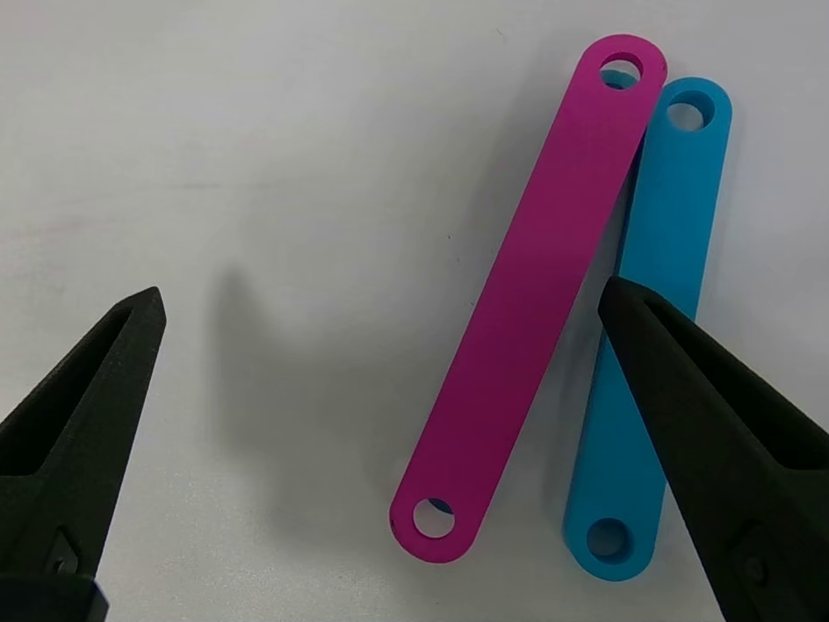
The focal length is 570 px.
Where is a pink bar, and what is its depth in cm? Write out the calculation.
Pixel: (453, 473)
Opposite edges: (418, 557), (636, 37)
Size in the image = √((636 − 418)² + (557 − 37)²) = 564 px
True size ≈ 13.0 cm
Depth = focal length × true size ÷ size in the image = 570 × 13.0 ÷ 564 = 13.1 cm
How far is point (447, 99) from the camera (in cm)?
15.4
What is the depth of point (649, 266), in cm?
13.0
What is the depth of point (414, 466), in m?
0.130
